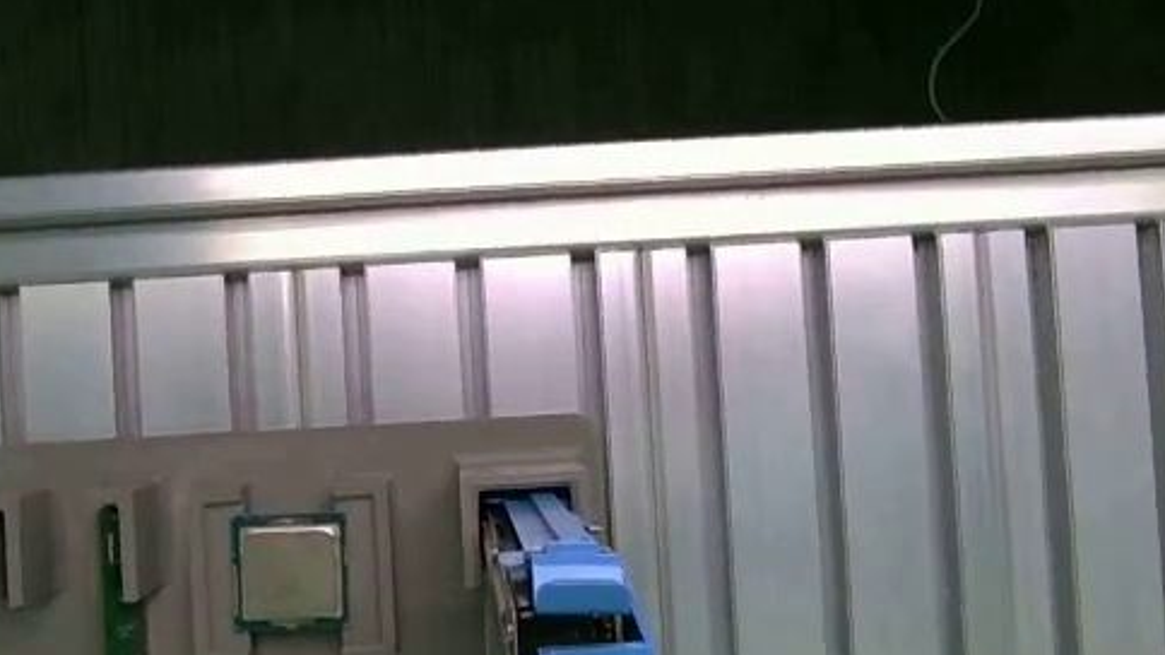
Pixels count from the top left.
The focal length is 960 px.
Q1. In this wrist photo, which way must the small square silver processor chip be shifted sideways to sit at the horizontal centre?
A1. right

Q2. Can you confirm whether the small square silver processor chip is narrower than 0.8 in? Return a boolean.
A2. false

